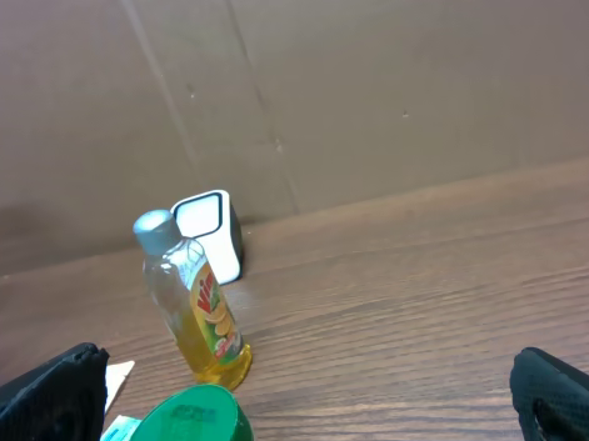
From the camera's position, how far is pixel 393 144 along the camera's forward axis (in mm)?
583

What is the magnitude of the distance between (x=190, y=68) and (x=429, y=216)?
0.394 metres

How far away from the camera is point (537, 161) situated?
55.6cm

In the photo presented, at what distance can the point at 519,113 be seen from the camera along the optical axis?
53.2cm

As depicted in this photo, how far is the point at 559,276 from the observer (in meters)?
0.352

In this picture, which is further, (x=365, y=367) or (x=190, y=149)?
(x=190, y=149)

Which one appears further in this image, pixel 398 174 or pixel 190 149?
pixel 190 149

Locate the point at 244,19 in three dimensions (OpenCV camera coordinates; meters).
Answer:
(-0.066, -0.269, 0.542)

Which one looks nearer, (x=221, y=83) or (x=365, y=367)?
(x=365, y=367)

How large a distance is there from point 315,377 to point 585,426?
0.291 metres

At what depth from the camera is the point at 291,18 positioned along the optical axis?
1.741 ft

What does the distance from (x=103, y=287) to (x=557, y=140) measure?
0.698 metres

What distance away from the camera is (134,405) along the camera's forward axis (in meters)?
0.380

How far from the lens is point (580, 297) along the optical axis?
0.322 meters

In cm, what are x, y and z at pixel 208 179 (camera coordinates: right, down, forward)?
(-13.8, -6.7, 66.4)

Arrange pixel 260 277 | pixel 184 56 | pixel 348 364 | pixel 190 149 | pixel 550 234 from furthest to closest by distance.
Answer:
1. pixel 190 149
2. pixel 184 56
3. pixel 260 277
4. pixel 550 234
5. pixel 348 364

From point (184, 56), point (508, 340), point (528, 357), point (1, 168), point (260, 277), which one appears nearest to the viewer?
point (528, 357)

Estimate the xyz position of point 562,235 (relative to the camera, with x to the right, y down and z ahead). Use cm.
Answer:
(27.7, 1.6, 40.1)

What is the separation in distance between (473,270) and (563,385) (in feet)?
1.147

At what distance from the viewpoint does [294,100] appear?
579mm

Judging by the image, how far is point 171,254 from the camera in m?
0.319

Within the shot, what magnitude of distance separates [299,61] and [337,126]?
10.3cm

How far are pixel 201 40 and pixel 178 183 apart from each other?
22.7 cm
